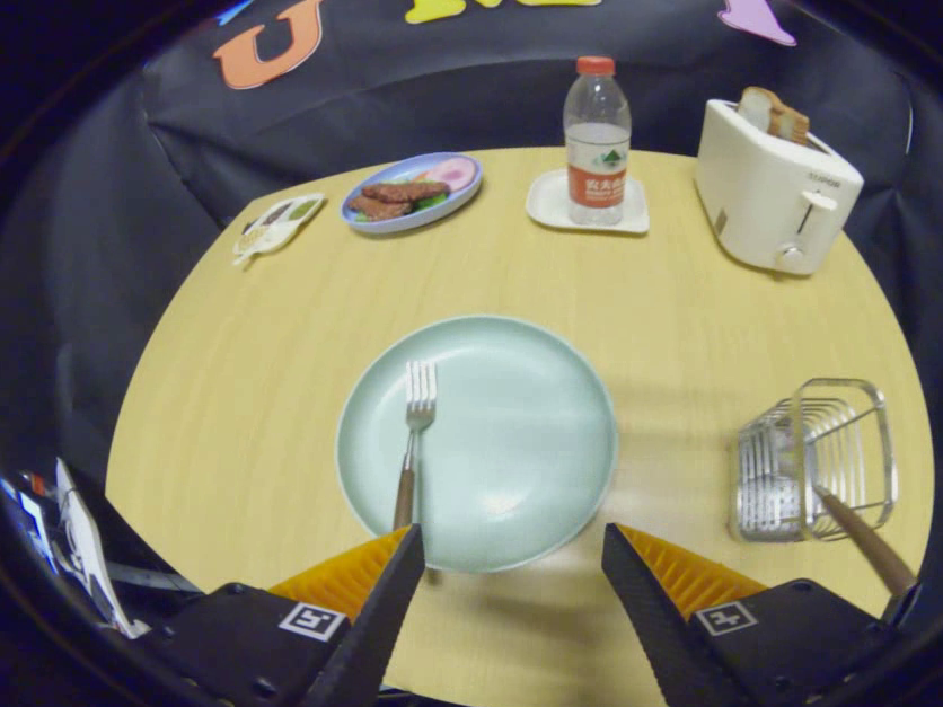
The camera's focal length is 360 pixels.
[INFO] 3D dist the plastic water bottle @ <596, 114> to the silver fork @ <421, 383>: 317 mm
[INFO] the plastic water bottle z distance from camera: 229 mm
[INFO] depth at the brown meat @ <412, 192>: 413 mm
